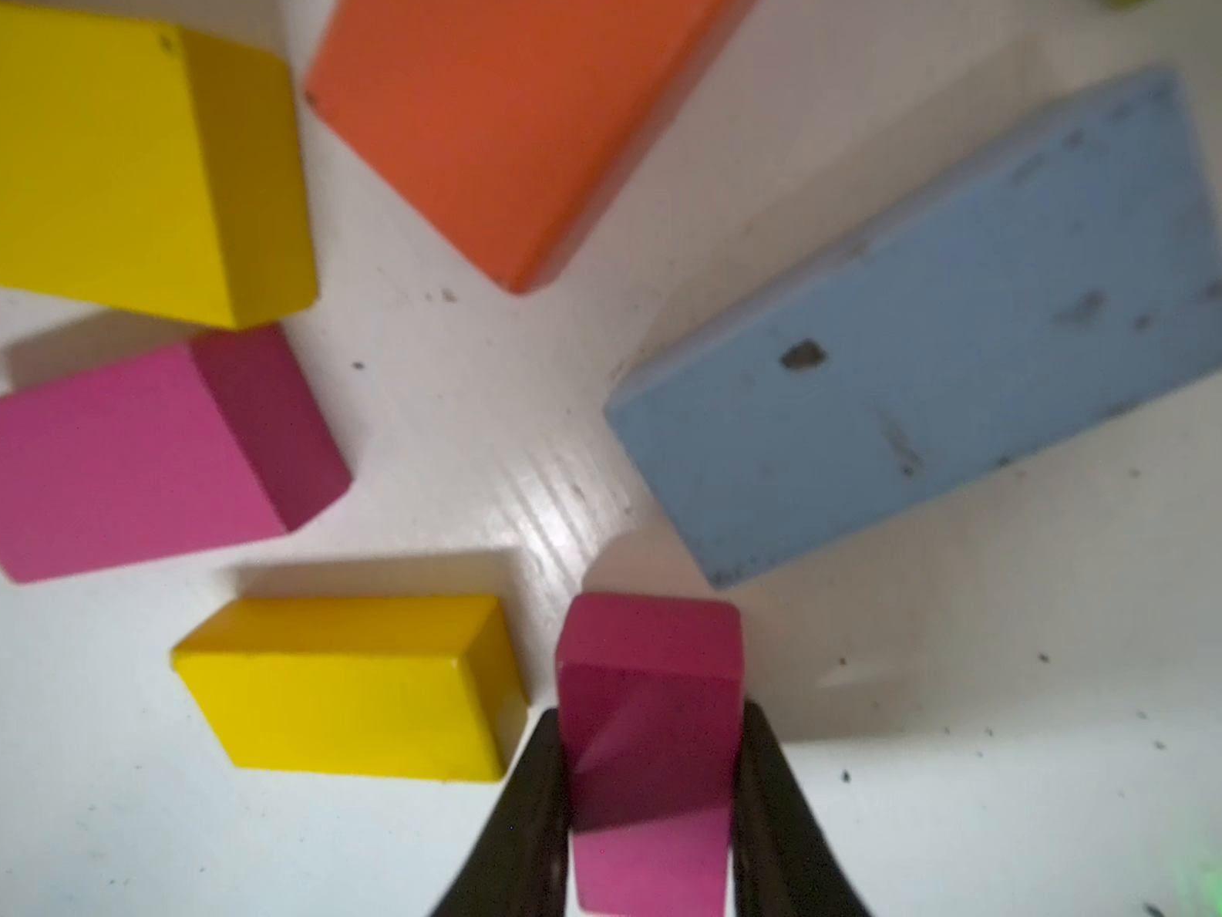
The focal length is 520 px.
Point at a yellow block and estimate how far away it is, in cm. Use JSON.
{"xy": [355, 687], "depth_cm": 9.0}
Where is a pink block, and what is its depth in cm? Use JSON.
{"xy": [170, 452], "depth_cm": 7.5}
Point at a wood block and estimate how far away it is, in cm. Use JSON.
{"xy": [1028, 301], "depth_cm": 5.4}
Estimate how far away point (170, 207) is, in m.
0.061
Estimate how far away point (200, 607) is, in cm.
10.4
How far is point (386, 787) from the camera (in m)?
0.118
